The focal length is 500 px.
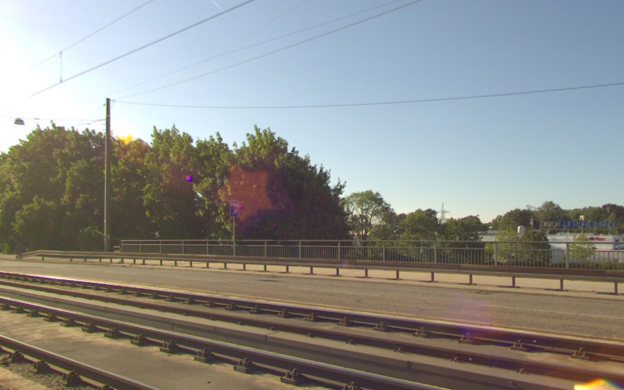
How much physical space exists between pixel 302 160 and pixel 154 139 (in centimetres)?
1454

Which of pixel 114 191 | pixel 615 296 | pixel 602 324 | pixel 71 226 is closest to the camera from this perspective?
pixel 602 324

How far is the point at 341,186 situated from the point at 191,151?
73.9 feet

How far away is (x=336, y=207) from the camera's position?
3456cm

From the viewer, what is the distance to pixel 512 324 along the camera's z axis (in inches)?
338

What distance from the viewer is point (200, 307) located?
10.3 metres

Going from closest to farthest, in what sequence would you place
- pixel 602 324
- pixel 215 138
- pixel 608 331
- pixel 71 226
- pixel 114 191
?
pixel 608 331 < pixel 602 324 < pixel 215 138 < pixel 114 191 < pixel 71 226

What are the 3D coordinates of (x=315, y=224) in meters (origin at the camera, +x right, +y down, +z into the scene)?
(0.20, 1.78, 31.19)

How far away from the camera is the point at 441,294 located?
46.5 ft

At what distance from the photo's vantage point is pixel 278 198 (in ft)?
97.9

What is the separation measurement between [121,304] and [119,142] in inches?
1559

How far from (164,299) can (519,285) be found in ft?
35.8

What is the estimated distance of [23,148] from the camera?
5017cm

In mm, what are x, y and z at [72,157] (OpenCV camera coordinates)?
(-22013, -3306, 45448)

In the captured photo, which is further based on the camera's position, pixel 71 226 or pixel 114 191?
pixel 71 226

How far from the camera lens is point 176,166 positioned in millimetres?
36772

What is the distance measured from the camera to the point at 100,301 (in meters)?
10.4

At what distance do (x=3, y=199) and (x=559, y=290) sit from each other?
169 feet

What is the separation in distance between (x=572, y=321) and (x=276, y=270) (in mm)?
15740

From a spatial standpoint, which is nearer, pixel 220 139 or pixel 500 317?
pixel 500 317

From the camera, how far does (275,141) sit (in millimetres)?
38641

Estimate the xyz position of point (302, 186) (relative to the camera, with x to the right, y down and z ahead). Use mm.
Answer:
(-552, -491, 30377)

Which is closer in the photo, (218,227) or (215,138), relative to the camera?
(218,227)
